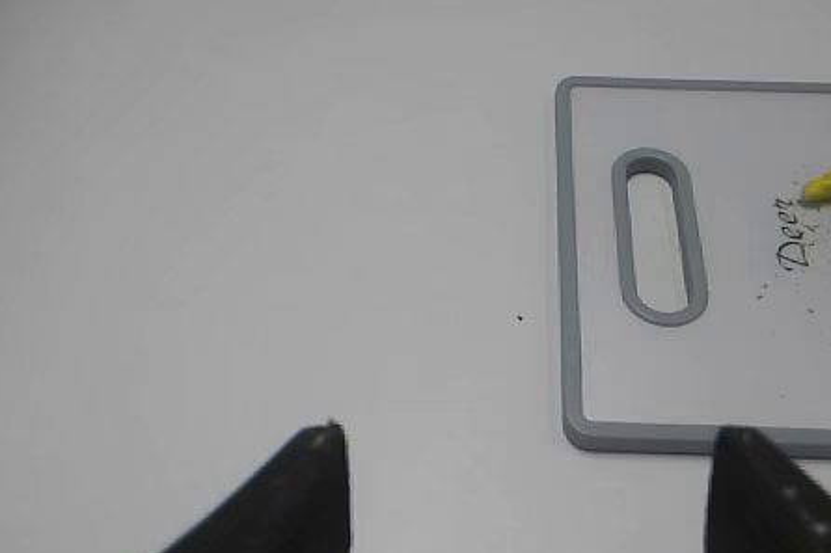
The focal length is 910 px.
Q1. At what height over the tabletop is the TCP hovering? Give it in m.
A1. 0.226 metres.

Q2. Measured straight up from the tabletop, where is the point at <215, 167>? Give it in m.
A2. 0.000 metres.

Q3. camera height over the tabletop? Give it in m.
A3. 0.339 metres.

